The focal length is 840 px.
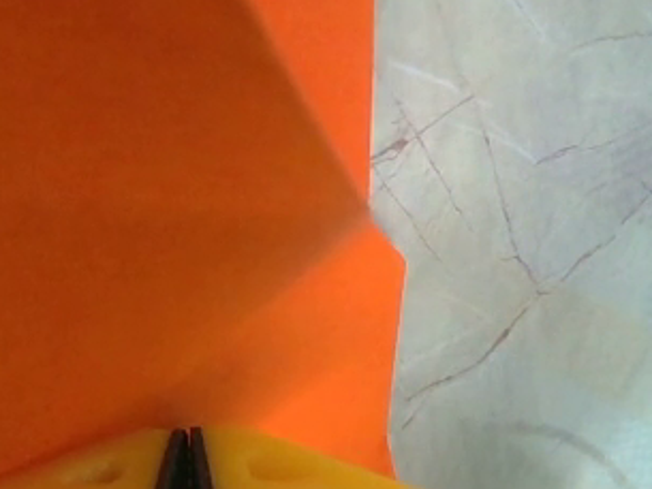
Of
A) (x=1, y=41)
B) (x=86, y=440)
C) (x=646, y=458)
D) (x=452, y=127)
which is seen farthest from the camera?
(x=646, y=458)

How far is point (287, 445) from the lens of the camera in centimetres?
8.5

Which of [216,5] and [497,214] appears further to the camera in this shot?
[497,214]

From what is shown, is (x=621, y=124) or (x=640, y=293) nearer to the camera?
(x=621, y=124)

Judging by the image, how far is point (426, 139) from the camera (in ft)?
0.35

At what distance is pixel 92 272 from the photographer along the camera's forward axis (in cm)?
7.2

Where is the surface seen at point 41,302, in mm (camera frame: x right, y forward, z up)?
(-24, 69, -5)

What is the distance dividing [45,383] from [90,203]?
0.058ft

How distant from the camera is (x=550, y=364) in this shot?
16.4 centimetres

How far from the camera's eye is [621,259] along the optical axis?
0.17m

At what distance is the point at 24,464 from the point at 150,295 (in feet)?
0.06

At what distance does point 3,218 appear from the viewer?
0.06 meters

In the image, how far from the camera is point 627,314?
0.18 m

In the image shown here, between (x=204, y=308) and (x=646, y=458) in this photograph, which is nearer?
(x=204, y=308)

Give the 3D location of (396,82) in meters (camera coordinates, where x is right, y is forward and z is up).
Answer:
(0.008, 0.097, 0.019)

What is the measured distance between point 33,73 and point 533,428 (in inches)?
5.35

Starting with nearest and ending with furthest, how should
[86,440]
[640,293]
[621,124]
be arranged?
[86,440] → [621,124] → [640,293]

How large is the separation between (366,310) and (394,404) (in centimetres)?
2.5

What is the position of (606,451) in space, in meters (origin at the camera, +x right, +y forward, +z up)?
(0.062, 0.211, -0.046)

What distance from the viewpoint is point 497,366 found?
5.84 inches

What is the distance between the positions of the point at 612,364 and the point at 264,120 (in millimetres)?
132

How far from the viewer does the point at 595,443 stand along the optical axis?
0.665ft

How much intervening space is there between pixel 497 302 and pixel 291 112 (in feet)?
0.22
